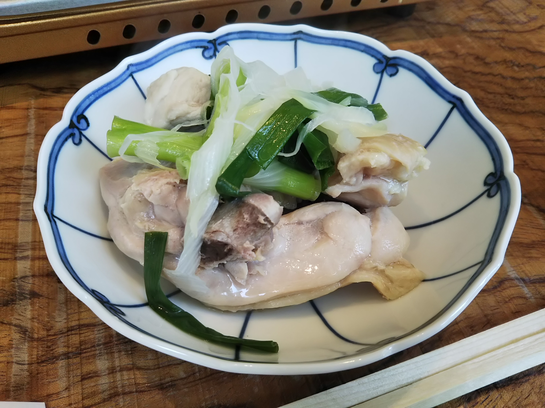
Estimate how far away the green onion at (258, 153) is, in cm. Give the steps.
Edges: (300, 102), (221, 195)
Physical span ≈ 4.8 cm
Span in the image = √((300 - 221)² + (195 - 102)²) = 122 px
Focal length ≈ 470 px
Depth = focal length · physical span / span in the image = 470 · 4.8 / 122 = 18.5 cm
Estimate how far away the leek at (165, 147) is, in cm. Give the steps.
Edges: (108, 130), (197, 149)
Physical span ≈ 3.8 cm
Span in the image = √((197 - 108)² + (149 - 130)²) = 91 px
Depth = focal length · physical span / span in the image = 470 · 3.8 / 91 = 19.6 cm
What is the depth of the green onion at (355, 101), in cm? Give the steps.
Edges: (318, 91), (386, 118)
Physical span ≈ 3.3 cm
Span in the image = √((386 - 318)² + (118 - 91)²) = 73 px
Depth = focal length · physical span / span in the image = 470 · 3.3 / 73 = 21.2 cm
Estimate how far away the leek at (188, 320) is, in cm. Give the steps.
Edges: (149, 231), (270, 352)
Physical span ≈ 6.1 cm
Span in the image = √((270 - 149)² + (352 - 231)²) = 171 px
Depth = focal length · physical span / span in the image = 470 · 6.1 / 171 = 16.8 cm
